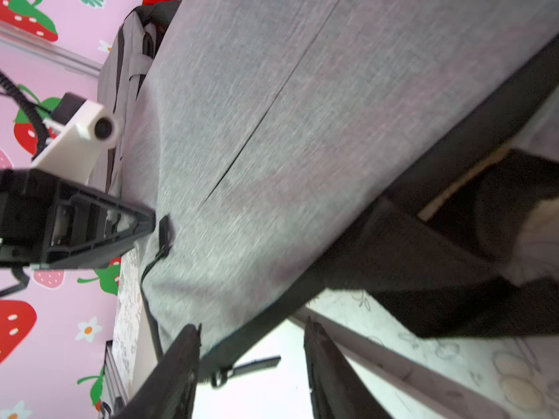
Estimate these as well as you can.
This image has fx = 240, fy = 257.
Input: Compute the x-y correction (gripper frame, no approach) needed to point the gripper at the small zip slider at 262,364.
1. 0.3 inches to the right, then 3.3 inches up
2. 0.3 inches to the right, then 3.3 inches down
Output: 2.
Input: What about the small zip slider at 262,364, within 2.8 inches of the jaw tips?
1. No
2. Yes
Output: 1.
